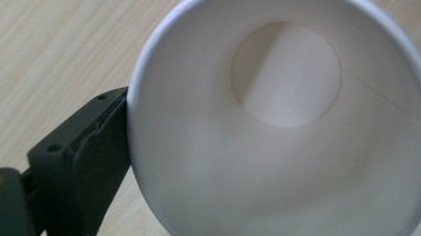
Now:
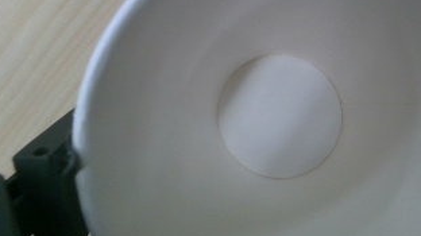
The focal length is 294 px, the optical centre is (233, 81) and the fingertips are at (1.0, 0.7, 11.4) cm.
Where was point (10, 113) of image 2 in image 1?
[47, 101]
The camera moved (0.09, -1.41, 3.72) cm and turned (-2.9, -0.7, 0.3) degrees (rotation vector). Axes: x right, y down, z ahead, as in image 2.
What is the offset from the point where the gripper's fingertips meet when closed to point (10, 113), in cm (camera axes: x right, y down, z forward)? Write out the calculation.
Match in image 1: (47, 101)
Lens distortion: small
Corrected for the turn = (47, 101) rotated by (2.9, 0.7, -0.3) degrees = (52, 87)
Disparity in x = 52 - 10 = 42 px
Pixels from centre = 52 - 233 = -181 px
Depth = (focal length · move right - pixels from centre · move ahead) / disparity = (294 · 0.09 - (-181) · 3.72) / 42 = (26.46 - (-673.32)) / 42 = 699.78 / 42 = 16.7 cm
Right of the camera ≈ -12.9 cm
Down from the camera ≈ 1.9 cm
Offset = (right, down, depth) - fingertips = (-12.9, 1.9, 16.7) - (1.0, 0.7, 11.4) = (-13.9, 1.2, 5.3) cm
Between the fingers? no
